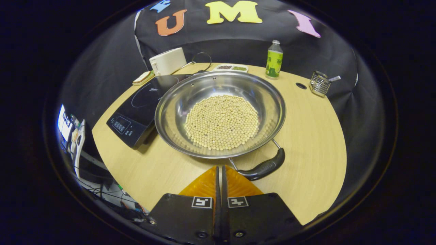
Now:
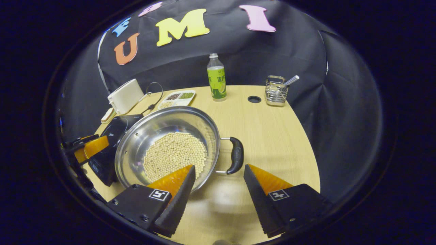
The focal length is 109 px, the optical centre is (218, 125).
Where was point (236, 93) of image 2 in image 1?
[285, 77]
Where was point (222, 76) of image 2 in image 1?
[281, 59]
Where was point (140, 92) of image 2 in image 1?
[183, 60]
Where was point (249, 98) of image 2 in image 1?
[297, 84]
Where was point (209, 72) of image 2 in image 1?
[270, 53]
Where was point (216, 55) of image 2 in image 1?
[278, 42]
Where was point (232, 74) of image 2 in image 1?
hidden
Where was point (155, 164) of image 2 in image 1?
[214, 121]
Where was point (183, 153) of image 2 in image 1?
[247, 114]
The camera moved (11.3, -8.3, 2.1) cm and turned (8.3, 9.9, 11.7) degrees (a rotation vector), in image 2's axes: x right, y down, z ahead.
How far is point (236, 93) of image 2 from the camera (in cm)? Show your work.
Same point in image 1: (285, 77)
Lens distortion: too large to triangulate
Depth by eye: about 46.7 cm
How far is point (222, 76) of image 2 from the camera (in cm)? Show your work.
Same point in image 1: (281, 59)
Lens distortion: too large to triangulate
Depth by eye: about 35.2 cm
